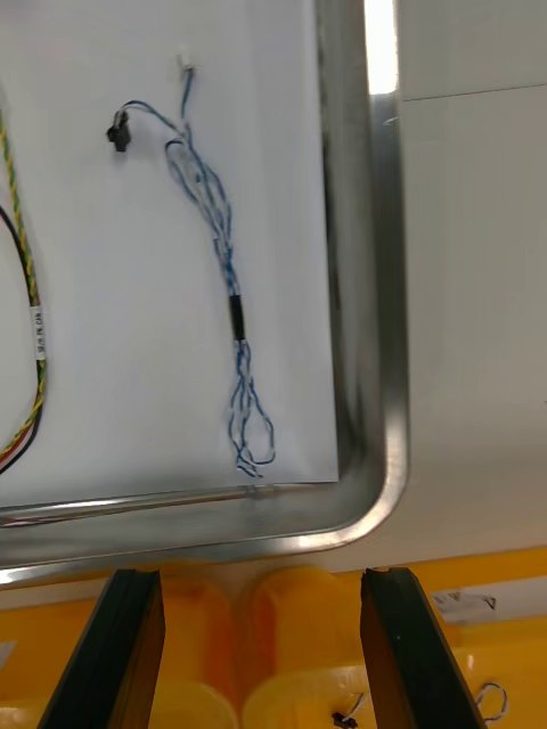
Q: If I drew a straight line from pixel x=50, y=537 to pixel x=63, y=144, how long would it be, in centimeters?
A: 17.1 cm
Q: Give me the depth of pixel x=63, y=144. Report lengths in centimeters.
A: 17.5 cm
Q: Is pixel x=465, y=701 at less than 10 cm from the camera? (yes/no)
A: Yes
